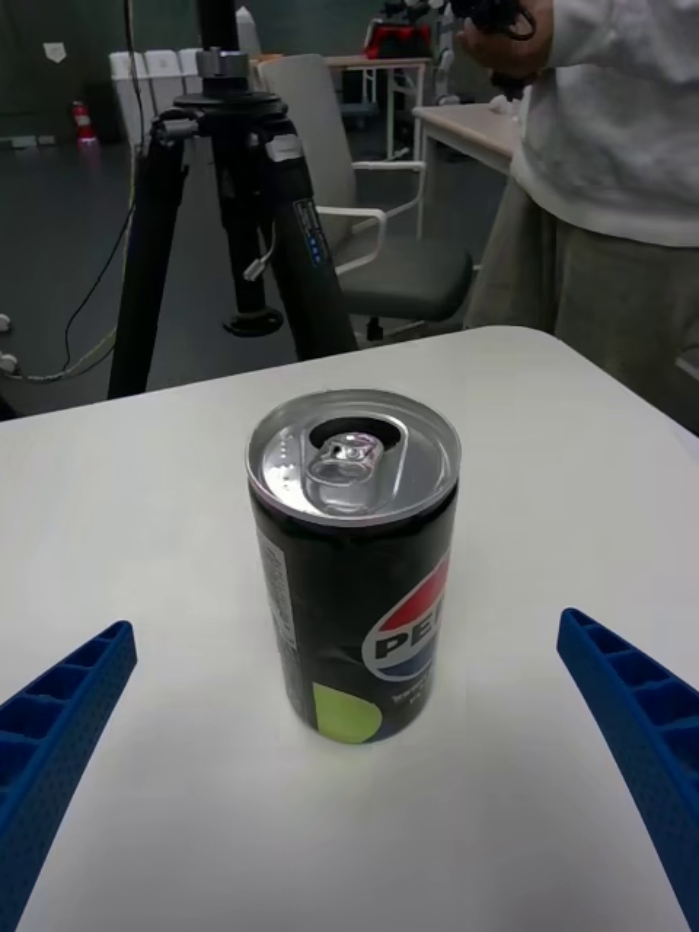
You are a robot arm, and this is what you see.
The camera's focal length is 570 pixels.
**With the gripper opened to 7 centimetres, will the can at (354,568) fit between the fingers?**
Yes

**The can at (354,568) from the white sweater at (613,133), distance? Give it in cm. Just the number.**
82.1

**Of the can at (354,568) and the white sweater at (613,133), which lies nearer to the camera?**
can

